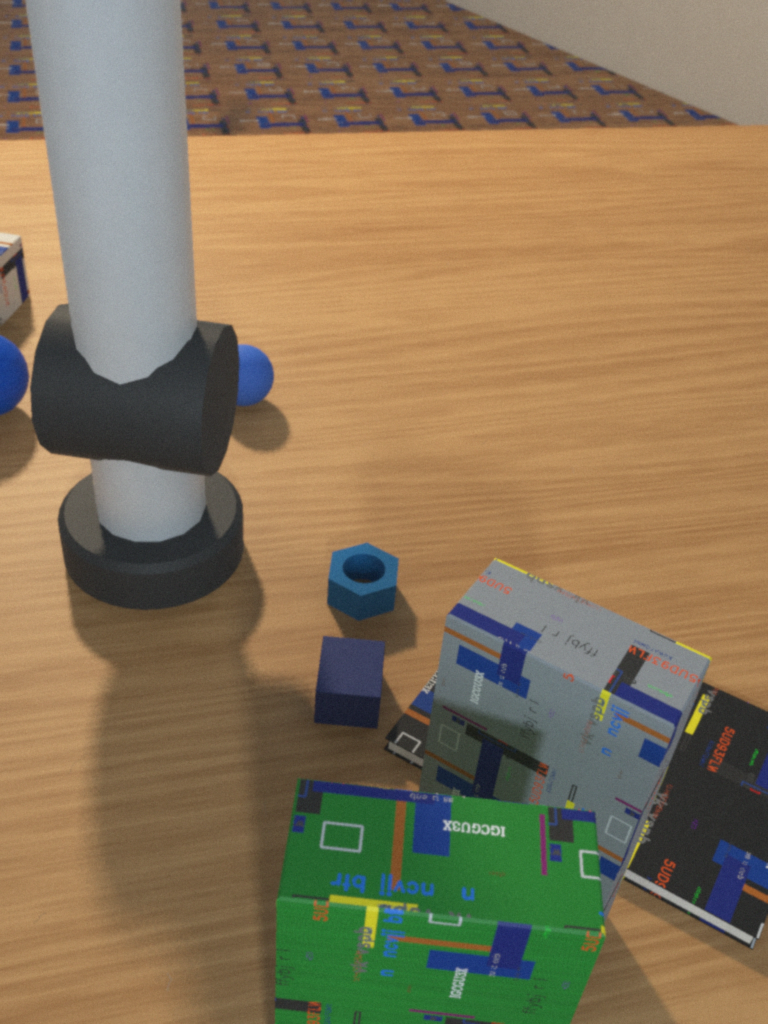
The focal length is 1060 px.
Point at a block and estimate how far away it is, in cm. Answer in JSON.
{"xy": [349, 682], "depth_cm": 53.2}
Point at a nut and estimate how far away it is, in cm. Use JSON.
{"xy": [365, 568], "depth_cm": 62.0}
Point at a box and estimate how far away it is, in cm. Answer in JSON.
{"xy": [558, 708], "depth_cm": 36.3}
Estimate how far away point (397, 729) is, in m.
0.531
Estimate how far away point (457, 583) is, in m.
0.629
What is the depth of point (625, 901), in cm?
47.9
